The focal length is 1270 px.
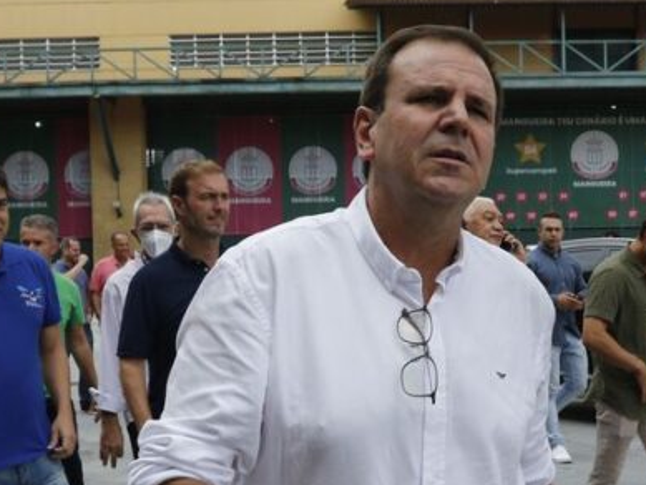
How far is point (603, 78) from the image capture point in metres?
30.8

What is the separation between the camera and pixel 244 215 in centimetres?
3340

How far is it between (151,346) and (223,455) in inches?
139

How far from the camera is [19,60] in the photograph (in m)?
34.3

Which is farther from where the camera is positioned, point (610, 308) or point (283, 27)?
point (283, 27)

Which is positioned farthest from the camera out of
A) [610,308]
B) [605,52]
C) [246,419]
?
[605,52]

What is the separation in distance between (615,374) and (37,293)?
10.7 ft

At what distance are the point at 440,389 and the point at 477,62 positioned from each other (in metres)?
0.57

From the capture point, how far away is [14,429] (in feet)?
15.2

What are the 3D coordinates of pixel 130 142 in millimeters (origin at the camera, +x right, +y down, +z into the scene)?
(-5013, -2632, 33896)

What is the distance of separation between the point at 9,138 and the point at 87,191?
2.57m

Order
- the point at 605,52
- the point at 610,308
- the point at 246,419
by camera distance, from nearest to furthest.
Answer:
1. the point at 246,419
2. the point at 610,308
3. the point at 605,52

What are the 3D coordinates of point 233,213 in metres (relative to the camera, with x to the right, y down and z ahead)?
(-2.29, -0.75, 33.11)

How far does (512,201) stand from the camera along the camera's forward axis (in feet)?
108

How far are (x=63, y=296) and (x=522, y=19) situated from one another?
27505mm

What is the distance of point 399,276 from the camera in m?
2.09

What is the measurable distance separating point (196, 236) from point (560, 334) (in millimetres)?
5498

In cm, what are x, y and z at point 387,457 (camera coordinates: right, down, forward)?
(10, 33, 195)

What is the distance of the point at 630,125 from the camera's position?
32927 millimetres

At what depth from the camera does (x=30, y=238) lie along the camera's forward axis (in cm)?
979

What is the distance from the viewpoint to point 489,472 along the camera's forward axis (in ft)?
6.83

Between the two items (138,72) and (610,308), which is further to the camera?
(138,72)
